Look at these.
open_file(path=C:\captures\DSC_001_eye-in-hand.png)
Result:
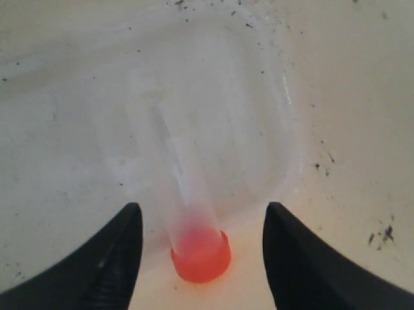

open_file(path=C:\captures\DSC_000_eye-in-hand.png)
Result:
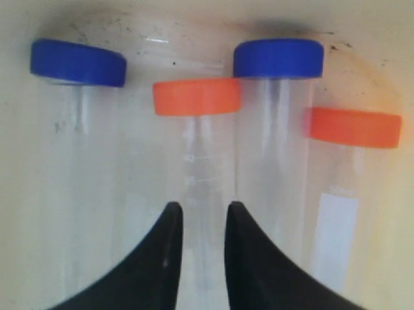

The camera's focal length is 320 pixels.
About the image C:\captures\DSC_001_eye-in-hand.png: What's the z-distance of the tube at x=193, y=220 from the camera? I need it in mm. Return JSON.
{"value_mm": 194}
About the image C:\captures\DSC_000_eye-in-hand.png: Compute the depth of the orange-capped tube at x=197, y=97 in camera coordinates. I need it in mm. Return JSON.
{"value_mm": 116}
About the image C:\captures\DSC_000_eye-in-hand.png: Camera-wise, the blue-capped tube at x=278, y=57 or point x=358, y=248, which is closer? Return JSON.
{"value": "blue-capped tube at x=278, y=57"}
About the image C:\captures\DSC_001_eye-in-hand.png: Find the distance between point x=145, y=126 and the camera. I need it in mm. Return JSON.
{"value_mm": 173}
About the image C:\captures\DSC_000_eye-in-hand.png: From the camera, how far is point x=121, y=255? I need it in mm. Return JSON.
{"value_mm": 151}
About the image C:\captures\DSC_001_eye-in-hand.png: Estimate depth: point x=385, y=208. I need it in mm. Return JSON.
{"value_mm": 157}
